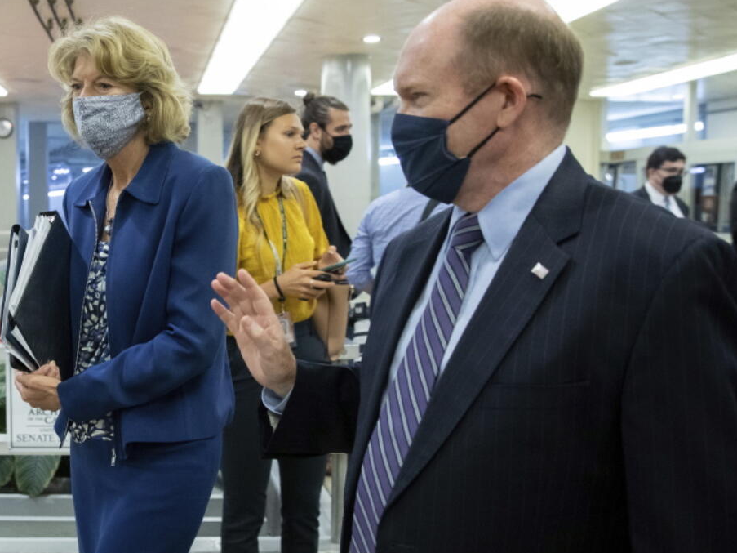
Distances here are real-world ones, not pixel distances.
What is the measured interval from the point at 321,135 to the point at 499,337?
293 centimetres

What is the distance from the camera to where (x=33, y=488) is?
413cm

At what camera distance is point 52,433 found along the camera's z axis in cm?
310

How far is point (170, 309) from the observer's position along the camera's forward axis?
205 centimetres

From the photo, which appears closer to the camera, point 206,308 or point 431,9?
point 206,308

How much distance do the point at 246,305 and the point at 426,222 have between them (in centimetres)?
36

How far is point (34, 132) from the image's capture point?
91.0 ft

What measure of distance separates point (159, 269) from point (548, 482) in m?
1.12

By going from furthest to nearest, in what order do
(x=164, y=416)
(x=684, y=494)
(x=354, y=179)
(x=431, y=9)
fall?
(x=354, y=179), (x=431, y=9), (x=164, y=416), (x=684, y=494)

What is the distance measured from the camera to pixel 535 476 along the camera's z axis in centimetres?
122

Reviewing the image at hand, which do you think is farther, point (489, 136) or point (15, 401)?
point (15, 401)

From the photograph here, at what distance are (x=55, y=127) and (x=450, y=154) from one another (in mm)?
31843

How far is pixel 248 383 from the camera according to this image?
288 cm

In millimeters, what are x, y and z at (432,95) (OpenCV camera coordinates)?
(99, -282, 1392)

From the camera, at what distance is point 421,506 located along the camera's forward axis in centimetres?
127

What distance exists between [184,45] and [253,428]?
12604 mm

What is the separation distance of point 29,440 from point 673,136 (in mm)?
26821

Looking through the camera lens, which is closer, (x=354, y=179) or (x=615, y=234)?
(x=615, y=234)

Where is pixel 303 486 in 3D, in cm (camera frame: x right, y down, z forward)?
(-21, 69, 293)

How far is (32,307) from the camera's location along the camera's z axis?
196 cm

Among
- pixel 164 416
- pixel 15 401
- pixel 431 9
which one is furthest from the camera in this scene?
pixel 431 9

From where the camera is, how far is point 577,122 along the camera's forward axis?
21764 millimetres

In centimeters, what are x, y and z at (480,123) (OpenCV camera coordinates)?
(17, -23, 137)
